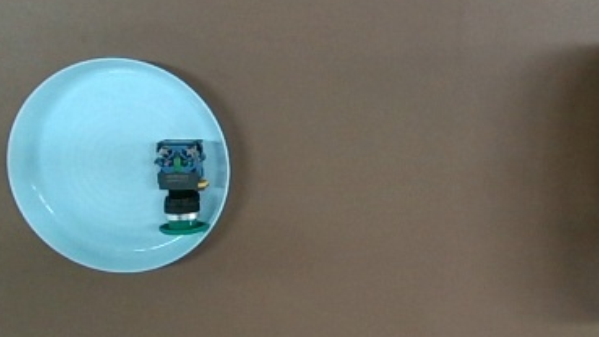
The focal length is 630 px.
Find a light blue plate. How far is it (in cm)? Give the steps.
Location: (86, 132)
Endpoints: (8, 165), (228, 165)
Size in pixels = 228 - 8 = 220 px
True size ≈ 18.3 cm
Depth = focal length * true size / size in pixels = 630 * 18.3 / 220 = 52.4 cm
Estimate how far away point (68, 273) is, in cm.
55.5
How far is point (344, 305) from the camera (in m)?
0.57
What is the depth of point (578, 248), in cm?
57.0
